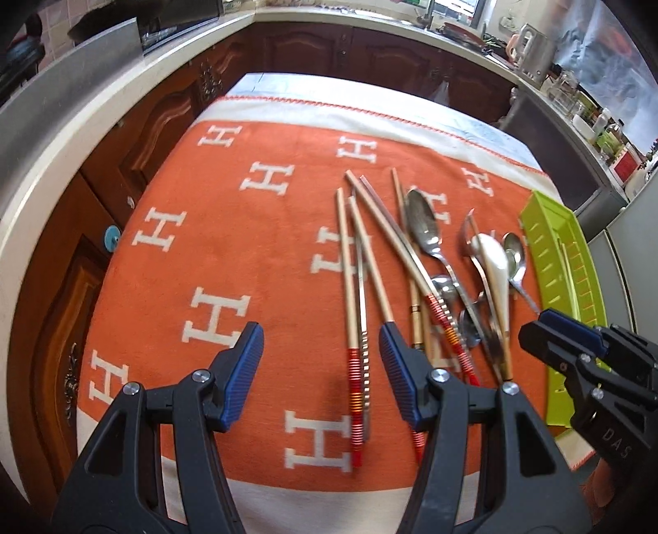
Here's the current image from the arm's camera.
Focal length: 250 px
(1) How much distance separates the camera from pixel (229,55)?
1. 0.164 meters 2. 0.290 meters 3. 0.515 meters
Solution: 3
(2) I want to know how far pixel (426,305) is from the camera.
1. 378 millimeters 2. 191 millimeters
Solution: 2
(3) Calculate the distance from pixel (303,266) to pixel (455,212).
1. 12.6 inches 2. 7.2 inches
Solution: 2
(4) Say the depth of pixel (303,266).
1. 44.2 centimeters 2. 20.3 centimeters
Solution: 2
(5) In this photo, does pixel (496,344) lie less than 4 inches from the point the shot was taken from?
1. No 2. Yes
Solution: 1
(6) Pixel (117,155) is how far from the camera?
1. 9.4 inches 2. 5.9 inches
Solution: 1
